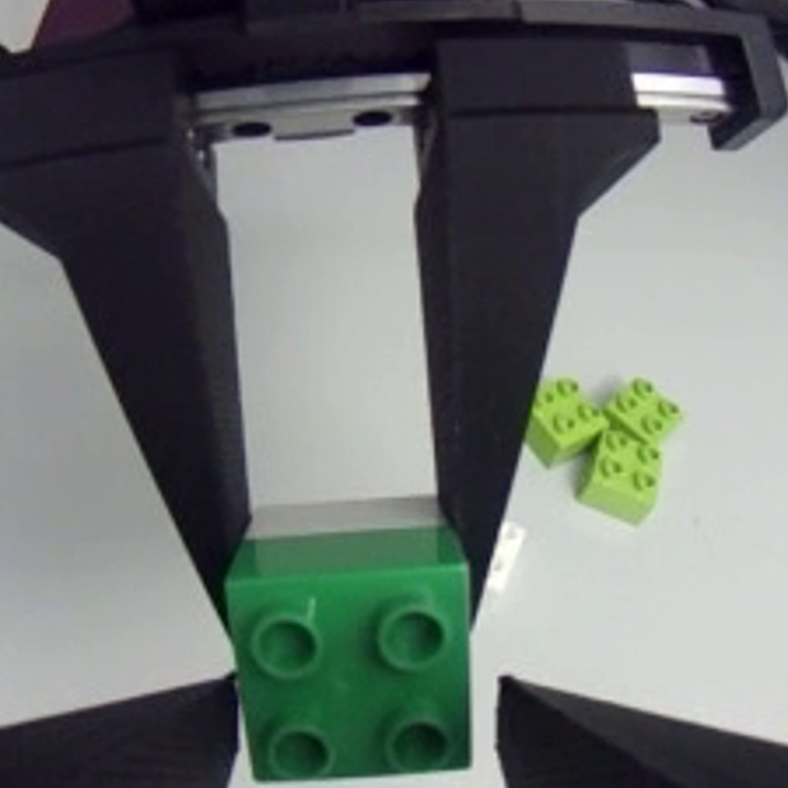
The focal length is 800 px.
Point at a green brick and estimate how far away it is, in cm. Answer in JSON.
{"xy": [351, 660], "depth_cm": 13.3}
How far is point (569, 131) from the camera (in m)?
0.099
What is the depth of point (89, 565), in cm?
29.7
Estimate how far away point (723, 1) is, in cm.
75.9
